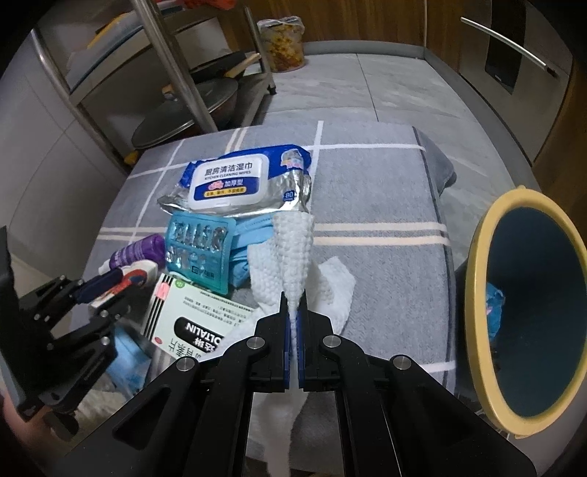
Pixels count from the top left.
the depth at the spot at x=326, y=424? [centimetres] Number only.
13.1
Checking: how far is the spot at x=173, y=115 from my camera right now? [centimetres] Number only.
43.3
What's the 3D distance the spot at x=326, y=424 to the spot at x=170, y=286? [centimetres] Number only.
18.5
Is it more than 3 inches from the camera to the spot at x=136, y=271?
yes
